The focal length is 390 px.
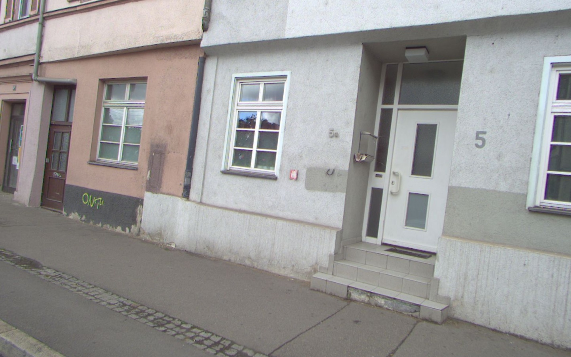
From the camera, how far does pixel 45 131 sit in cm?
984

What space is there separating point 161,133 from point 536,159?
619 cm

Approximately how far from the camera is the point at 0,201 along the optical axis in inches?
387

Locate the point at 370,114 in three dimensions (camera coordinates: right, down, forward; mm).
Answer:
(1341, -969, 6170)

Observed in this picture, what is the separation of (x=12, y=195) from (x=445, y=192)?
11.1m

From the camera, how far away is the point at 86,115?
8.81m

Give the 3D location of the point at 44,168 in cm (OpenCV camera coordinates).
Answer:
(-615, -24, 989)

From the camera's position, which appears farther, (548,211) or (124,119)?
(124,119)

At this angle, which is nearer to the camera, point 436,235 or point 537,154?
point 537,154

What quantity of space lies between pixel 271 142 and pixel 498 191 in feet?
11.9

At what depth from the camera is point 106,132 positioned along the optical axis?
8843 mm

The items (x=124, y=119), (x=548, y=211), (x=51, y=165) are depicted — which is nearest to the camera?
(x=548, y=211)

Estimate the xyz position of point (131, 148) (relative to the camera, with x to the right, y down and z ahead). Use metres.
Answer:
(-3.28, -0.61, 8.30)

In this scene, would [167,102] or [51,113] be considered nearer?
[167,102]

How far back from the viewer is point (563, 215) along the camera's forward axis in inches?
170

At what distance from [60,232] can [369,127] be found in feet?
19.6

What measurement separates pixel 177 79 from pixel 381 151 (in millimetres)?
4023

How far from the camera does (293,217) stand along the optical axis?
239 inches

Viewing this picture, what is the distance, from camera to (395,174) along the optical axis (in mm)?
6239

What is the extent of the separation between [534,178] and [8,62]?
41.1 ft

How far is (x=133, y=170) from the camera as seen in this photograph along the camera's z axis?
7.92 meters

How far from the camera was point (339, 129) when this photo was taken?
5.76 m

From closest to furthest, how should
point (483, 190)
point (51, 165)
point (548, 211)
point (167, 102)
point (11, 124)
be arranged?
point (548, 211) < point (483, 190) < point (167, 102) < point (51, 165) < point (11, 124)
